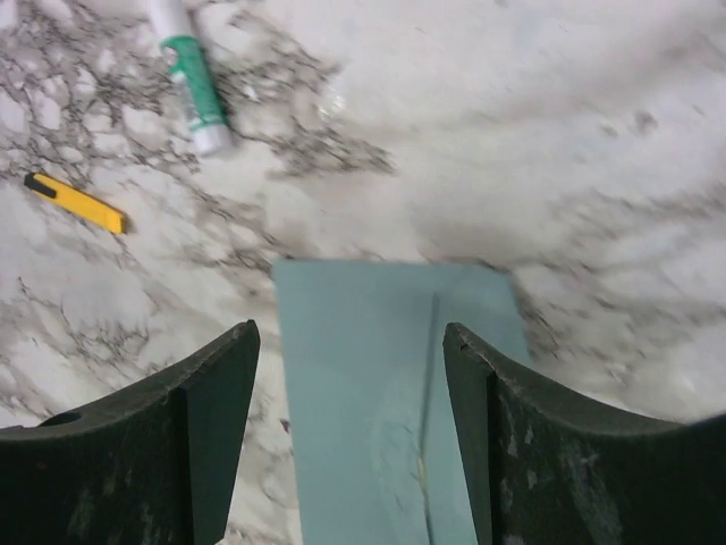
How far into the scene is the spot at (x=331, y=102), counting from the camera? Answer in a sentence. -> The range from the camera to the spot at (x=331, y=102) is 8.7 in.
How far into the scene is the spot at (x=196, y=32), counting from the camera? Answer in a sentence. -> The range from the camera to the spot at (x=196, y=32) is 9.6 in.
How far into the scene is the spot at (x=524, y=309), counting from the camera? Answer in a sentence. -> The range from the camera to the spot at (x=524, y=309) is 8.0 in.
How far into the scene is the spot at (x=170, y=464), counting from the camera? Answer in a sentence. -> The range from the camera to the spot at (x=170, y=464) is 3.3 in.
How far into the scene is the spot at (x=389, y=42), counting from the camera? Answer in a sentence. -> The range from the camera to the spot at (x=389, y=42) is 8.0 in.
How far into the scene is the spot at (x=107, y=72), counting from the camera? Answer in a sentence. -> The range from the camera to the spot at (x=107, y=72) is 10.9 in.
